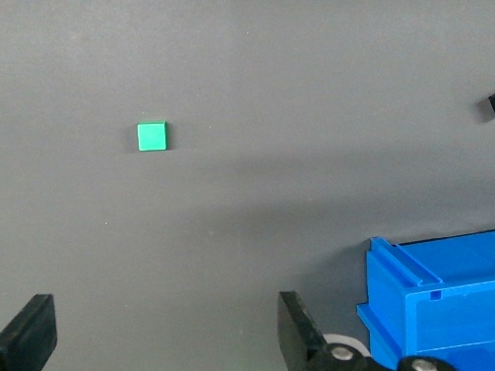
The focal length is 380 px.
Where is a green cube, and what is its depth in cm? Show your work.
Position in the image: (153, 133)
Opposite edges: (151, 122), (152, 150)
Apparent size = √((152 − 151)² + (150 − 122)²) = 28 px
Real size ≈ 3.7 cm
Depth = focal length × real size / apparent size = 380 × 3.7 / 28 = 50.2 cm
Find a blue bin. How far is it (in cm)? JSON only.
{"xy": [419, 287], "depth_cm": 45.0}
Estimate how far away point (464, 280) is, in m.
0.450
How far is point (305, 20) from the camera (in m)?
0.506
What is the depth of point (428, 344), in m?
0.631
